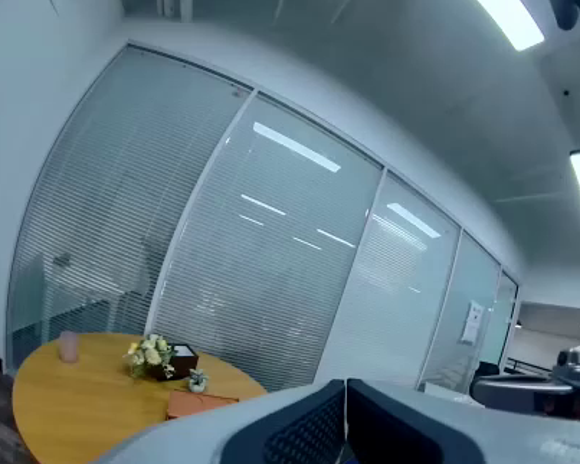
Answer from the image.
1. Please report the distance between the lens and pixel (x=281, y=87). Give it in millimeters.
1513 millimeters
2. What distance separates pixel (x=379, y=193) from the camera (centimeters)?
158.5 centimeters
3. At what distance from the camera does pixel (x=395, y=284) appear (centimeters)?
153.7 centimeters
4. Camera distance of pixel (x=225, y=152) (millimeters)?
1371 millimeters
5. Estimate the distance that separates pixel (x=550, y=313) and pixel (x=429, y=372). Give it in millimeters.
2990 millimeters
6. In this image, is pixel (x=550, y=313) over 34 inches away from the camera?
Yes
